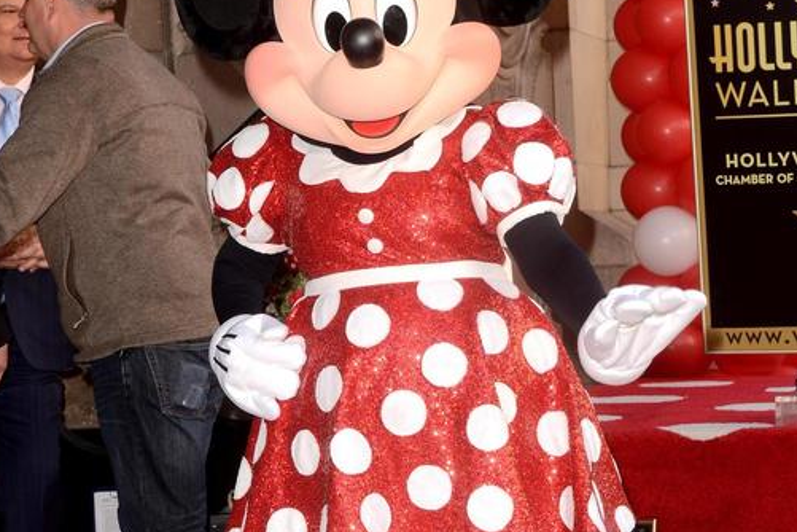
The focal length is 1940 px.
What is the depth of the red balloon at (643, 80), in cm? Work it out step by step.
Opposite edges: (638, 50), (638, 110)
Actual size ≈ 17.2 cm
Apparent size = 110 − 50 = 60 px
Depth = focal length × actual size / apparent size = 1940 × 17.2 / 60 = 556.1 cm
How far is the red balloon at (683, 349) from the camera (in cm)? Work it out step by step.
Opposite edges: (647, 375), (702, 320)
Actual size ≈ 20.3 cm
Apparent size = √((702 − 647)² + (375 − 320)²) = 78 px
Depth = focal length × actual size / apparent size = 1940 × 20.3 / 78 = 504.9 cm
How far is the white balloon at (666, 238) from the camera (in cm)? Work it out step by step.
Opposite edges: (665, 206), (665, 278)
Actual size ≈ 19.9 cm
Apparent size = 278 − 206 = 72 px
Depth = focal length × actual size / apparent size = 1940 × 19.9 / 72 = 536.2 cm
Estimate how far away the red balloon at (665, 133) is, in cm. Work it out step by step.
Opposite edges: (661, 102), (661, 165)
Actual size ≈ 17.7 cm
Apparent size = 165 − 102 = 63 px
Depth = focal length × actual size / apparent size = 1940 × 17.7 / 63 = 545.0 cm
